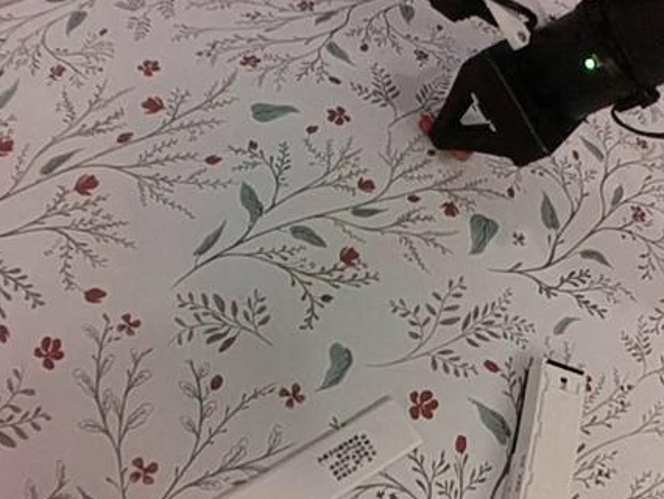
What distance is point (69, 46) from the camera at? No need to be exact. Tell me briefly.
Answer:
The camera sees point (69, 46) at a depth of 14 inches.
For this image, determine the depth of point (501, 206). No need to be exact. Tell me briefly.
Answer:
From where the picture was taken, point (501, 206) is about 14 inches away.
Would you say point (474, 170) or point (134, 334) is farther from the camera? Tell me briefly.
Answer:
Of point (474, 170) and point (134, 334), the more distant from the viewpoint is point (474, 170).
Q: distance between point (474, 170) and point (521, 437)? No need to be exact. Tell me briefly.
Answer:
The 3D distance between point (474, 170) and point (521, 437) comes to 7 inches.
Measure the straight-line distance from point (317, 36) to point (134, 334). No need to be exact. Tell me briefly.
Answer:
The real-world distance between point (317, 36) and point (134, 334) is approximately 11 inches.
